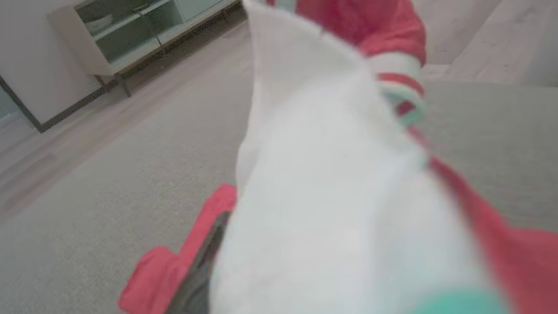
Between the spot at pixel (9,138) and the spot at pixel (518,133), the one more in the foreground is the spot at pixel (518,133).
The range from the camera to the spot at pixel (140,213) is 0.8 feet.
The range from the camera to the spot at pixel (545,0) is 4.0 feet.
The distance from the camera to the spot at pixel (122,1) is 5.7 feet.
